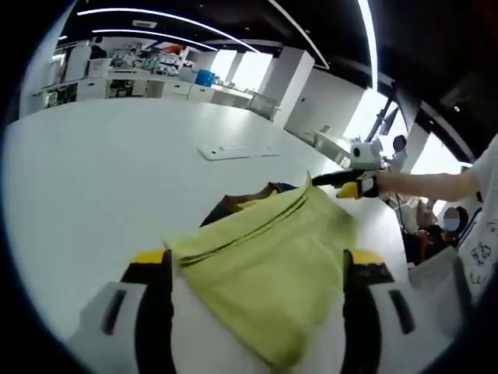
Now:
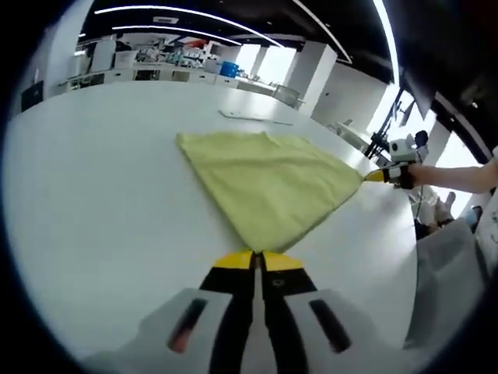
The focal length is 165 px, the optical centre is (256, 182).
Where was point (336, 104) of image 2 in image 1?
[312, 110]
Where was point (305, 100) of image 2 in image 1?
[281, 107]
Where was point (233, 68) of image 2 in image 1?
[209, 76]
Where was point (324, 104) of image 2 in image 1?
[300, 110]
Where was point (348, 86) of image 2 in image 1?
[325, 92]
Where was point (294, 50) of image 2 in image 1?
[270, 56]
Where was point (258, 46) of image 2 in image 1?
[234, 52]
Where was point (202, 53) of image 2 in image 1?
[178, 59]
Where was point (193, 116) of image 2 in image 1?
[167, 168]
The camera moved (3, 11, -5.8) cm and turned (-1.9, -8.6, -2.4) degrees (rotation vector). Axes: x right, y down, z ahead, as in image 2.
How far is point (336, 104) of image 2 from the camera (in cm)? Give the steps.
In image 1: (312, 110)
Lens distortion: too large to triangulate
Depth ≈ 434.0 cm
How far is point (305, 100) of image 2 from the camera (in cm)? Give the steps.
In image 1: (281, 107)
Lens distortion: too large to triangulate
Depth ≈ 402.6 cm
